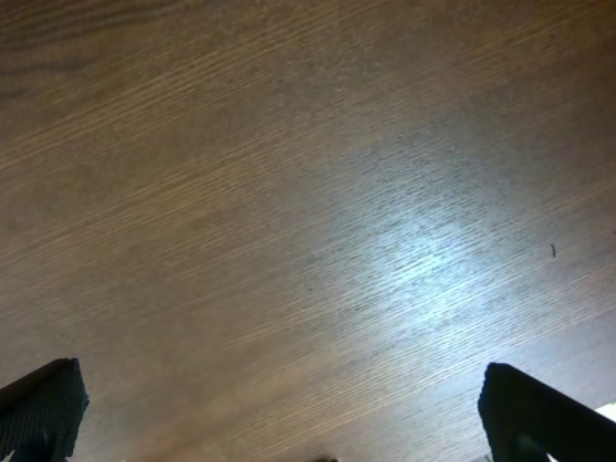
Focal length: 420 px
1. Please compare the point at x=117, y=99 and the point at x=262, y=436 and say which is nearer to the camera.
The point at x=117, y=99
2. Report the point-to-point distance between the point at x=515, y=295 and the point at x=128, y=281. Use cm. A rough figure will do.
26 centimetres
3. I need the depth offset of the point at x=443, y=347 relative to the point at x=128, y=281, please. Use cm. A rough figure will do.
6 centimetres
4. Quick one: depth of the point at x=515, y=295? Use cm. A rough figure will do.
30 centimetres
